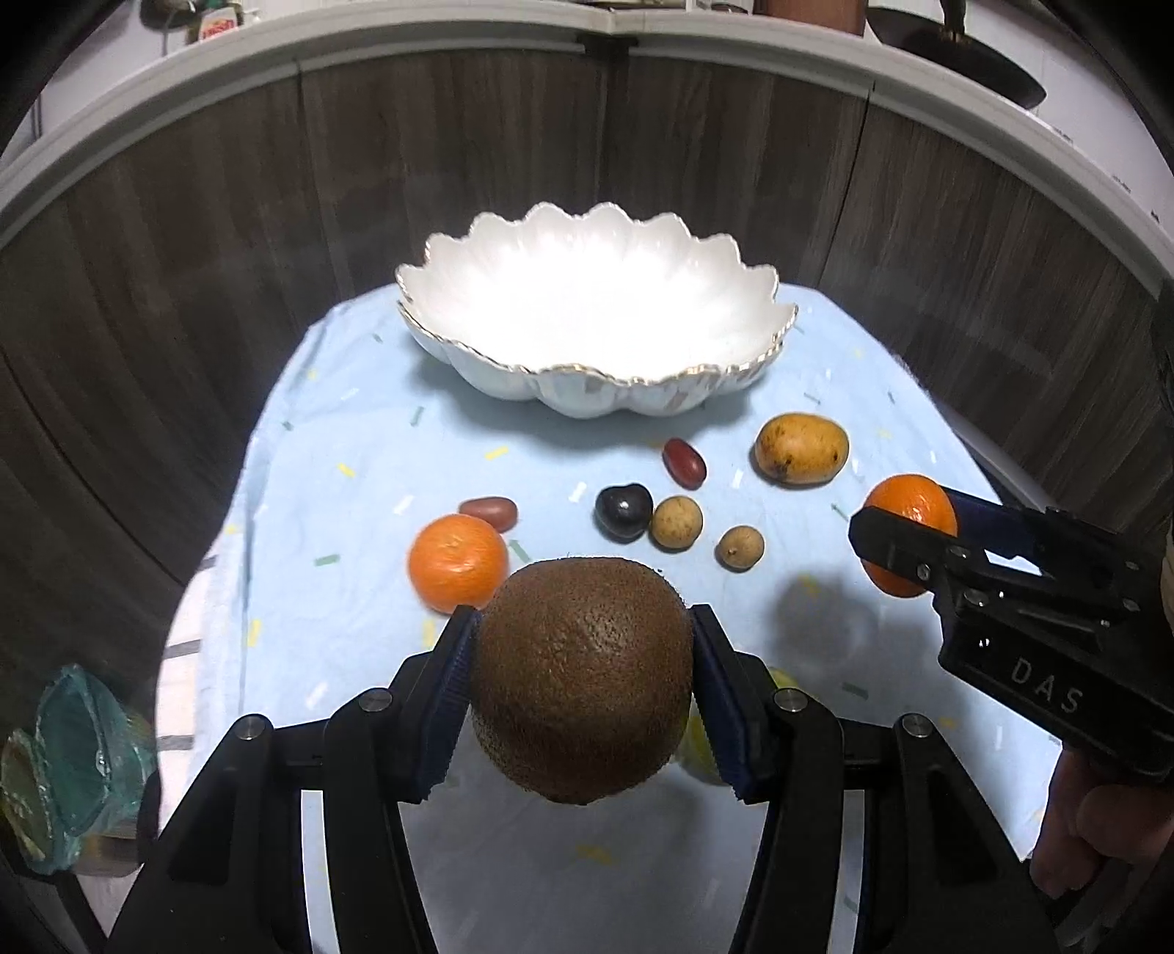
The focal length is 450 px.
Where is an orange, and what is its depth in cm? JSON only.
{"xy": [458, 561], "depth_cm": 18.0}
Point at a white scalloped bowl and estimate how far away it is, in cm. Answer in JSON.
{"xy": [596, 312], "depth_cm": 36.1}
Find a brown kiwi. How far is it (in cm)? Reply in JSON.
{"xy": [585, 643], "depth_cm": 8.5}
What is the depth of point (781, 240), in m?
0.47
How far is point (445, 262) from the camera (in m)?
0.32
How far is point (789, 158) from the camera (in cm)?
38.2
